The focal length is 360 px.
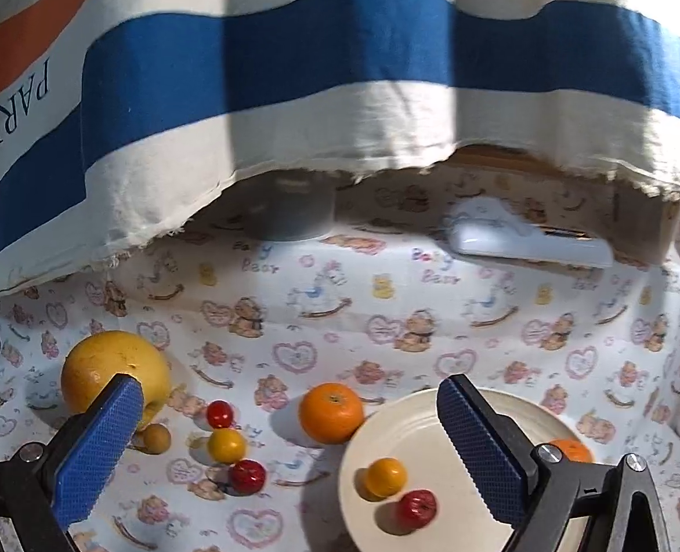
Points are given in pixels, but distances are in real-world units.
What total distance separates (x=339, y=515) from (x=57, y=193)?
29.5 cm

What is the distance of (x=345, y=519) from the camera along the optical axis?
0.168 meters

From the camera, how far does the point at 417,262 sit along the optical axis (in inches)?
9.81

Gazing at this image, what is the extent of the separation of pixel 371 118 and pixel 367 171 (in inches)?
1.09

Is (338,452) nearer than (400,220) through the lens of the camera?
Yes

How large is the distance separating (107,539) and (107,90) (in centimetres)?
26.5

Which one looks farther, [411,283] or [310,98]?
[411,283]

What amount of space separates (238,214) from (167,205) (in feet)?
0.425

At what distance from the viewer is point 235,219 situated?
0.282 metres

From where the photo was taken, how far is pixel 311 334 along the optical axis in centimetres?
27.3

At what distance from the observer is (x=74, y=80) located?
0.526 feet

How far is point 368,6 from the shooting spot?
0.142 m

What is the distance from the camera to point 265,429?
10.59 inches

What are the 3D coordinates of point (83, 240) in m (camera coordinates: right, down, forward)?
(-0.168, -0.024, 0.191)

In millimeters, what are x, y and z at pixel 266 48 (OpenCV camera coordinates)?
(-39, -134, 176)

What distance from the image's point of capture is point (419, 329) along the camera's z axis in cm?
26.5

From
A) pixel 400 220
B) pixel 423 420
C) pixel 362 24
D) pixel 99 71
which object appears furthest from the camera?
pixel 400 220

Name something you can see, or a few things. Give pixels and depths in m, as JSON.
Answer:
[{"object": "yellow fruit", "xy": [385, 477], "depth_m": 0.199}, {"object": "red fruit", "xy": [417, 509], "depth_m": 0.178}, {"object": "plate", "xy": [529, 419], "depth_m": 0.255}]
